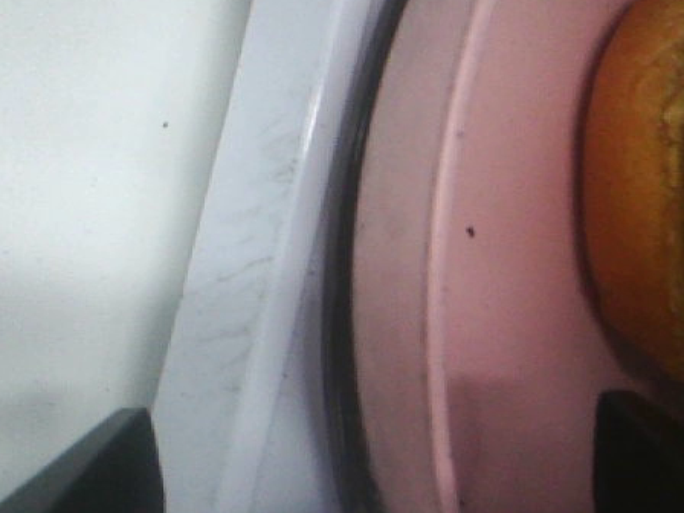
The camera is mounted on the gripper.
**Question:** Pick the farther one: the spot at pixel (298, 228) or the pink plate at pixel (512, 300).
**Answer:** the pink plate at pixel (512, 300)

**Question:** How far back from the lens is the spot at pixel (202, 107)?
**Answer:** ~16.7 cm

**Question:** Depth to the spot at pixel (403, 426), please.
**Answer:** ~11.4 cm

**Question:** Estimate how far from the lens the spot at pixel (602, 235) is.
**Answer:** ~16.2 cm

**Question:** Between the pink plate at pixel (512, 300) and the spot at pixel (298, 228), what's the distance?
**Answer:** ~5.6 cm

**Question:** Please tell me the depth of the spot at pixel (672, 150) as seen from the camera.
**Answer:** ~14.9 cm

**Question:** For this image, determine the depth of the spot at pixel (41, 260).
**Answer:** ~14.9 cm

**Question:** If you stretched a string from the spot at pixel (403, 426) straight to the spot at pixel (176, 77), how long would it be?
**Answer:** ~9.1 cm

